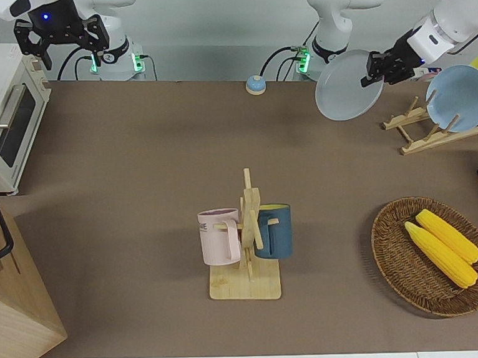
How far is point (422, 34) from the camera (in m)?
0.725
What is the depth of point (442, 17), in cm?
71.8
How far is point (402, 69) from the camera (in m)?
0.851
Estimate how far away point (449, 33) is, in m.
0.720
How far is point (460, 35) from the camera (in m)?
0.720
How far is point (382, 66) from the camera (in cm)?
85.5
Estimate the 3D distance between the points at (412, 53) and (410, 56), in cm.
0.8
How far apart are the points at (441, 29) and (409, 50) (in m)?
0.075
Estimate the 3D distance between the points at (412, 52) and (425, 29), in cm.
6.3
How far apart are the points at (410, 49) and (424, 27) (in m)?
0.060
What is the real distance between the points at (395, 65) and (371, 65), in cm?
5.1
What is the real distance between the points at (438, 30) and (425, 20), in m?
0.033
